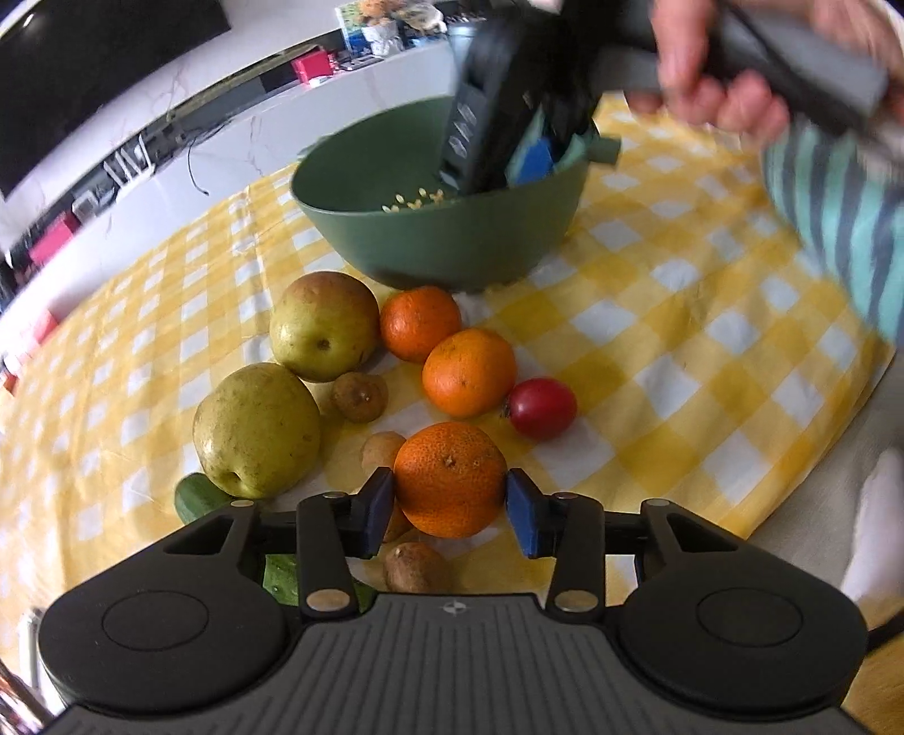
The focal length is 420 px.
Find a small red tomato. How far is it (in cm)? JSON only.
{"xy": [541, 406], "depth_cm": 18.2}
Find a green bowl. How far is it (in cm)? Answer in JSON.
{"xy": [466, 243], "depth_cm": 21.2}
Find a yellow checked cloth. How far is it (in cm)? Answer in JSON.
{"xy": [707, 353], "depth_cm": 20.2}
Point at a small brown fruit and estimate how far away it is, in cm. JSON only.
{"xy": [412, 567], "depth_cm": 14.9}
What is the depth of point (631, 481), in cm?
17.3
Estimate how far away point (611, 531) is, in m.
0.092
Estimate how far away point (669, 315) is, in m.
0.221
